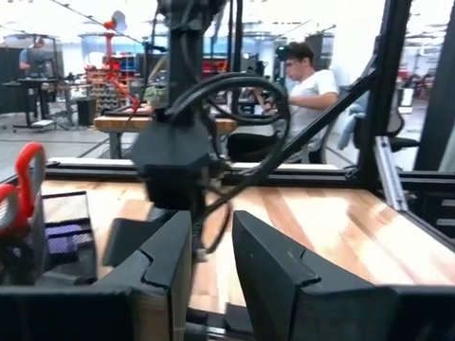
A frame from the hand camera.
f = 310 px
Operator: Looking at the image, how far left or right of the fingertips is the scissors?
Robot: left: 0.150 m
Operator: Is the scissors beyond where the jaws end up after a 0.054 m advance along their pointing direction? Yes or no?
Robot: yes
